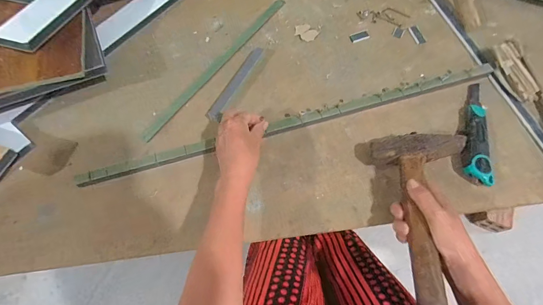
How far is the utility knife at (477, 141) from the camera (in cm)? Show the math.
Edges: (472, 84), (484, 185)
Physical span parallel to the image plane ~ 16.0 cm
Apparent span = sqrt((484 - 472)**2 + (185 - 84)**2) = 102 px
Focal length ~ 300 px
Depth = focal length * physical span / apparent span = 300 * 16.0 / 102 = 47.1 cm
